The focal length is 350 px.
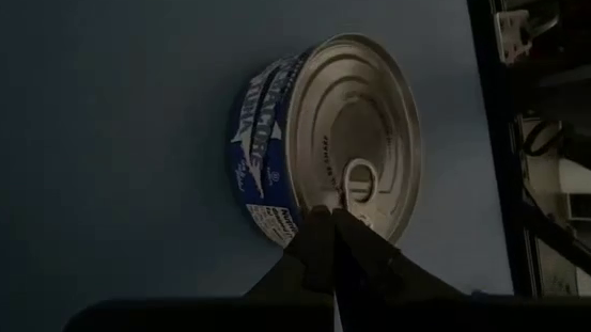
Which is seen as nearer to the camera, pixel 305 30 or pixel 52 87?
pixel 52 87

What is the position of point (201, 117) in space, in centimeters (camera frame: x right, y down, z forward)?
(-3.3, -1.7, 12.4)

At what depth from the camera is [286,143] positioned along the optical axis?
109 millimetres

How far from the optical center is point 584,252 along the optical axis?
362 millimetres

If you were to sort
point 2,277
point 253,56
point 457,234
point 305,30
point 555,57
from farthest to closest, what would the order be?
point 555,57, point 457,234, point 305,30, point 253,56, point 2,277

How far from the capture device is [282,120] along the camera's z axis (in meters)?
0.111

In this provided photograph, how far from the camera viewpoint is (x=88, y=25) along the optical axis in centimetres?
9.9

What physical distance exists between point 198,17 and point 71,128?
58 millimetres

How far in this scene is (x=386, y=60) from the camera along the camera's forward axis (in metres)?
0.145

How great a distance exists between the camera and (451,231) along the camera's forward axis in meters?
0.280

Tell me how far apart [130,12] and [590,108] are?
0.222 metres

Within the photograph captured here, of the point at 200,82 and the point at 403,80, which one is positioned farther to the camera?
the point at 403,80

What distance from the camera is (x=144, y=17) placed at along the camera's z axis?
111mm

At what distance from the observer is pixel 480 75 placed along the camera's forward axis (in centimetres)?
35.2

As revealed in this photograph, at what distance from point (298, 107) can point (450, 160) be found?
0.214 metres

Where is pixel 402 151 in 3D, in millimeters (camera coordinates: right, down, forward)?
(47, -7, 152)

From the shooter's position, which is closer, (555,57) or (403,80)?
(403,80)

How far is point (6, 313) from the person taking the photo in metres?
0.085

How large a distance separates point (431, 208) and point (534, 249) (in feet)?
0.830

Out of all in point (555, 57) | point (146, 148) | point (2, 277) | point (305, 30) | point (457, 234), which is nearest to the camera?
point (2, 277)

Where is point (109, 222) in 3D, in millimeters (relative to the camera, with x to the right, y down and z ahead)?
(-54, 16, 101)

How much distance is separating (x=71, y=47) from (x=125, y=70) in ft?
0.049

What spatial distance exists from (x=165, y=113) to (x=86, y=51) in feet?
0.091
